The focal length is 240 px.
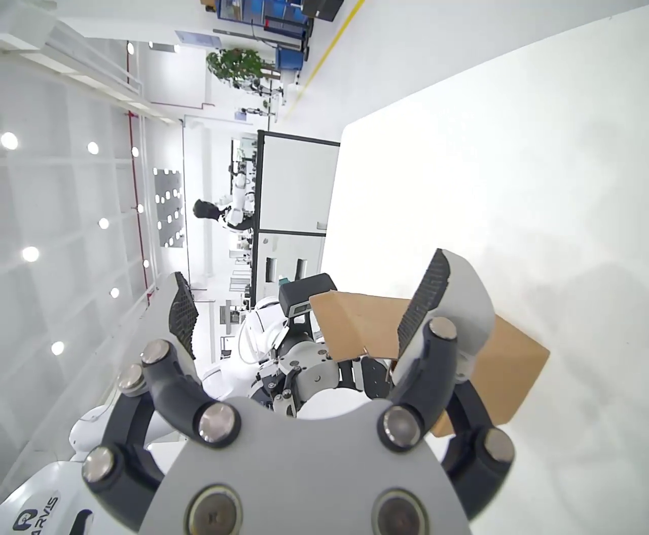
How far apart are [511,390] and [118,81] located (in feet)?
22.920

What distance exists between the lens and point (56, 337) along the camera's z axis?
3.792 m

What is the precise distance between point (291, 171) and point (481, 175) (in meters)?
0.758

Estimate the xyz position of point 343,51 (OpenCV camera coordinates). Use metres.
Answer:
(0.302, -2.363, 2.669)

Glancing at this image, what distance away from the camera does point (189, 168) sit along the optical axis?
599.2 cm

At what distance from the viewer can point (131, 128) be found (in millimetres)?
5555

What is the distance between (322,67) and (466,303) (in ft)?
14.124

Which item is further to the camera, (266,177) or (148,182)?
(148,182)

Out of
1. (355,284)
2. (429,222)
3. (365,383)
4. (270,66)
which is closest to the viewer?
(365,383)

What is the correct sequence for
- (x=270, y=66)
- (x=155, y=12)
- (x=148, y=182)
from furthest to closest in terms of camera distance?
1. (x=148, y=182)
2. (x=270, y=66)
3. (x=155, y=12)

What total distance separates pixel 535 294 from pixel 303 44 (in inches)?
207.91

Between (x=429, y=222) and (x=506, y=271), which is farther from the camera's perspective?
(x=429, y=222)

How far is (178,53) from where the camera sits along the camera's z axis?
5.058 meters

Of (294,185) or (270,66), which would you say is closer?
(294,185)

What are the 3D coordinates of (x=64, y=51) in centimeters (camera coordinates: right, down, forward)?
(-374.5, -308.9, 316.8)

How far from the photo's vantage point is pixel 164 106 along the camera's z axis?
545.3cm

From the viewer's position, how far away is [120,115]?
5246mm

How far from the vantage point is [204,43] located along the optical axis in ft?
13.396

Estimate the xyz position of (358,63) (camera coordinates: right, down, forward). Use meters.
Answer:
(0.402, -1.888, 2.269)

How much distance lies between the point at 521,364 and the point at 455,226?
6.11 inches

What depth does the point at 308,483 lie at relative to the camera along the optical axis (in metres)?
0.049

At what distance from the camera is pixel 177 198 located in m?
6.144

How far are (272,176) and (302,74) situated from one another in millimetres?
4713
